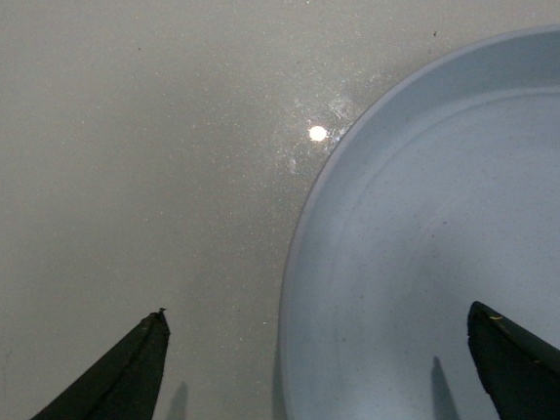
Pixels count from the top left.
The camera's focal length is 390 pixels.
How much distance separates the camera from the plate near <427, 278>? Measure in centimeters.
~13.4 centimeters
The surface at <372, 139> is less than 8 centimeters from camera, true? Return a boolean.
false
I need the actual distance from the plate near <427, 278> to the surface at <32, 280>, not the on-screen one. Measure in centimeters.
~14.8 centimeters
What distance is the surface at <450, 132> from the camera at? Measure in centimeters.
~14.2 centimeters
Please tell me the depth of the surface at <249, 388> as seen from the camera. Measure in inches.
~5.2 inches
